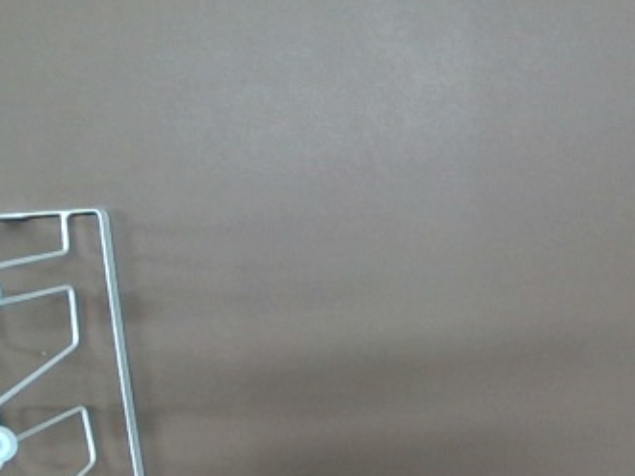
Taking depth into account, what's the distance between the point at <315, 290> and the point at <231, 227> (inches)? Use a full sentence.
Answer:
Taking depth into account, the point at <315, 290> and the point at <231, 227> are 2.9 inches apart.
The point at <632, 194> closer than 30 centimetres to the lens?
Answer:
nope
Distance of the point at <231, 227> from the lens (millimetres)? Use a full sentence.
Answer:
In this image, the depth of the point at <231, 227> is roughly 538 millimetres.
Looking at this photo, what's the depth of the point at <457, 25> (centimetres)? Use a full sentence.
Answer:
The range from the camera to the point at <457, 25> is 51.7 centimetres.
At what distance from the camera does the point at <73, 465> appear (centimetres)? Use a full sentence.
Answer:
The distance between the lens and the point at <73, 465> is 55.7 centimetres.
